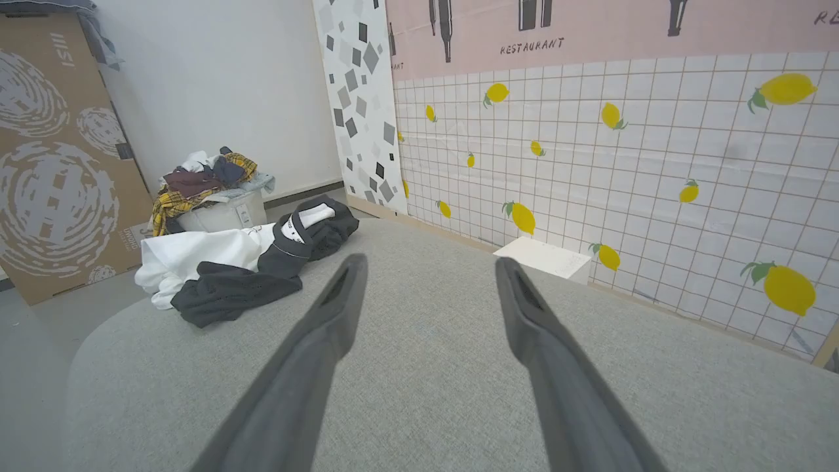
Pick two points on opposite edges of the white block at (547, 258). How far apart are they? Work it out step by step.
Actual size ≈ 21.8 cm
Endpoints: (506, 245), (588, 271)
Apparent size = √((588 − 506)² + (271 − 245)²) = 86 px
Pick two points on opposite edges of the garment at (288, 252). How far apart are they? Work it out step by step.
Actual size ≈ 26.7 cm
Endpoints: (181, 315), (352, 216)
Apparent size = √((352 − 181)² + (315 − 216)²) = 198 px
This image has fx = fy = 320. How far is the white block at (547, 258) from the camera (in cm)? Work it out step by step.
Depth = focal length × actual size ÷ apparent size = 320 × 21.8 ÷ 86 = 81.1 cm
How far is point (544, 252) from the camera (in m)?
0.88
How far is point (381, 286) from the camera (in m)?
0.40
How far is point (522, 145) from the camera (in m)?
0.88
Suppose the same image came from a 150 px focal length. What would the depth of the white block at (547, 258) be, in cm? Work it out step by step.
Depth = focal length × actual size ÷ apparent size = 150 × 21.8 ÷ 86 = 38.0 cm
